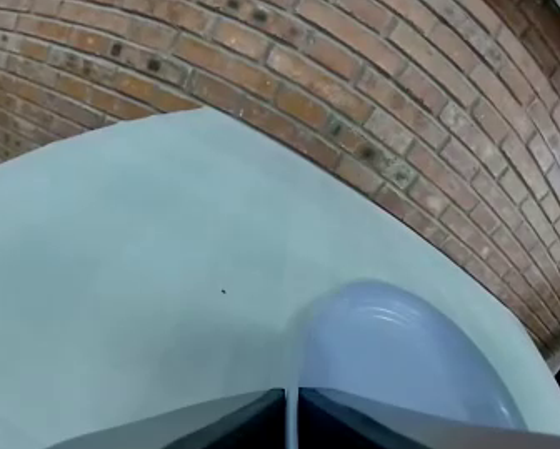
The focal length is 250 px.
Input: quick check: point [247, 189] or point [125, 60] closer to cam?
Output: point [247, 189]
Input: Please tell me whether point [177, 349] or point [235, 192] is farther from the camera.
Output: point [235, 192]
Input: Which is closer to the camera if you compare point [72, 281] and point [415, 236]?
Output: point [72, 281]
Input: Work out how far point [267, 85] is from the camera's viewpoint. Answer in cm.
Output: 48.4
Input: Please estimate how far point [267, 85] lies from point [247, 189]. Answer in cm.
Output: 31.6
